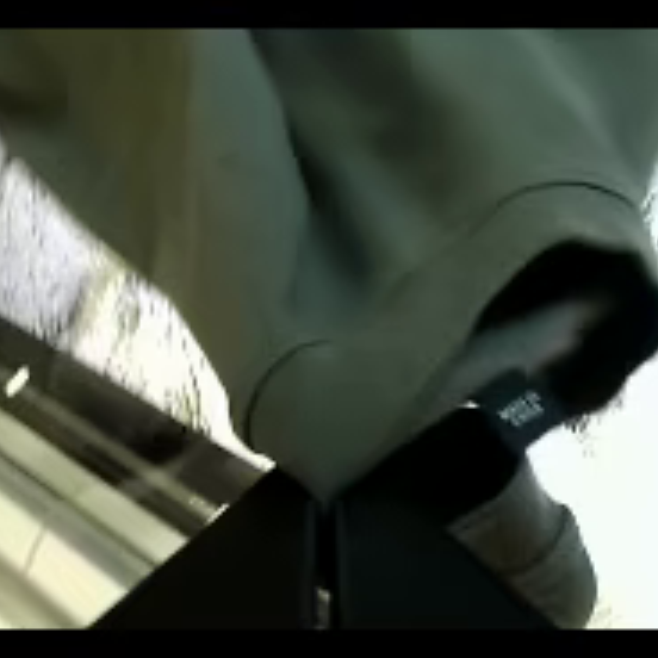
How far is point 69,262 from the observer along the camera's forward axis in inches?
25.55

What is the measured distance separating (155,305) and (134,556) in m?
0.182

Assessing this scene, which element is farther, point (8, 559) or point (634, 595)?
point (8, 559)

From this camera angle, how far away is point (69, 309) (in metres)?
0.647

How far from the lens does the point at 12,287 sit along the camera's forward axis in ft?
2.243

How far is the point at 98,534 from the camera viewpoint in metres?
0.591

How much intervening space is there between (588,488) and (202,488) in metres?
0.262

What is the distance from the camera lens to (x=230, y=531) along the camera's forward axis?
0.118 metres

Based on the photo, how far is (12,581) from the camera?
61.9 centimetres

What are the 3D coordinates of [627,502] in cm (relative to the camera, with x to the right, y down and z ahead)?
(15.5, 9.0, 42.7)

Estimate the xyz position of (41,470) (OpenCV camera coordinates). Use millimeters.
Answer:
(-232, 114, 649)

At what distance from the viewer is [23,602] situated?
611 millimetres

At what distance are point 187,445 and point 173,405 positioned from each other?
31 mm

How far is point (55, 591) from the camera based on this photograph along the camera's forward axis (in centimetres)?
59.3

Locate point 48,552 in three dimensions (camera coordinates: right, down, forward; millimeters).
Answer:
(-210, 168, 601)

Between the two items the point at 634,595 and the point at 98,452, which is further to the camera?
the point at 98,452

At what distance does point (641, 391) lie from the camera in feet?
1.403

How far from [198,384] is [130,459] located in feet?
0.282

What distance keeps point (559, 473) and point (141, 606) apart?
37.9cm

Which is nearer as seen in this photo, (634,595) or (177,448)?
(634,595)

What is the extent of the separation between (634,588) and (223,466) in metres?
0.270
